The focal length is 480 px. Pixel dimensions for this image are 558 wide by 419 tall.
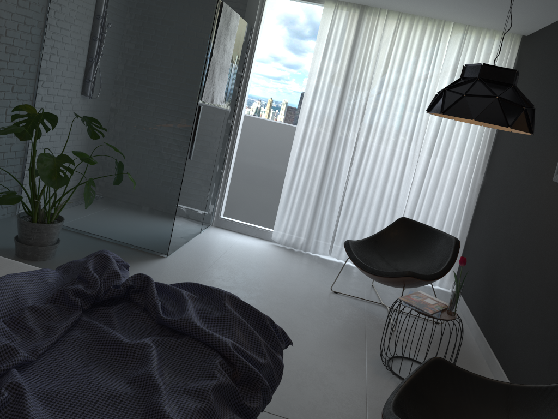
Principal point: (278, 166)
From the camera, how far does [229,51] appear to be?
14.0ft

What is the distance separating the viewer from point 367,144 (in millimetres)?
4683

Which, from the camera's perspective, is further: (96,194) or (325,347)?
(96,194)

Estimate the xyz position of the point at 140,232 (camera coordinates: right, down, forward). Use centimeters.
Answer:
(-114, 55, 398)

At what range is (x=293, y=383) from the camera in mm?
2577

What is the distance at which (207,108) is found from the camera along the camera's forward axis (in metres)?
4.04

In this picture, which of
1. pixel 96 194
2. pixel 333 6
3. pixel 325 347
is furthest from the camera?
pixel 333 6

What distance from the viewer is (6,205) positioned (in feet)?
13.2

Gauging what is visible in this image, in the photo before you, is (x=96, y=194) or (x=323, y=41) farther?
(x=323, y=41)

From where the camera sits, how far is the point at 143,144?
12.8 feet

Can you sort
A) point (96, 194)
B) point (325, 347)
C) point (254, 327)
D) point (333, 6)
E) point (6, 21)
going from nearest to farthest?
1. point (254, 327)
2. point (325, 347)
3. point (6, 21)
4. point (96, 194)
5. point (333, 6)

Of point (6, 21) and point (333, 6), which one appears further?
point (333, 6)

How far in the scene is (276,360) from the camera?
72.5 inches

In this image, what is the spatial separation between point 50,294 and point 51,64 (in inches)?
106

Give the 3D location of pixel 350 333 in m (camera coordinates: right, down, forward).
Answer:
(0.49, 1.15, 3.32)

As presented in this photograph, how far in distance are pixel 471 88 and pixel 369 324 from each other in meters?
1.88

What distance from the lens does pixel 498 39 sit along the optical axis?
4.44 m

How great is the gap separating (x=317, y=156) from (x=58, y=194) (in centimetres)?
240

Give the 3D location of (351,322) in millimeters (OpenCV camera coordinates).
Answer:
(531, 1134, 3510)

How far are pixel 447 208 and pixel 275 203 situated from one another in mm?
1708

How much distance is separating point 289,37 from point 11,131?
279cm

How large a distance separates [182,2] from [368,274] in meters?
2.53

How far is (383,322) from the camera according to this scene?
364 cm
